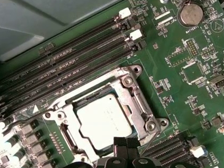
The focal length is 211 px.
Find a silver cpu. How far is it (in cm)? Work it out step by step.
Location: (102, 121)
Endpoints: (82, 133), (123, 111)
Apparent size = √((123 - 82)² + (133 - 111)²) = 47 px
Real size ≈ 4.3 cm
Depth = focal length × real size / apparent size = 211 × 4.3 / 47 = 19.3 cm
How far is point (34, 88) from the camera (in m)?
0.20
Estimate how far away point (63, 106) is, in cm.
19.2
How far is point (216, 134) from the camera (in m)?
0.19
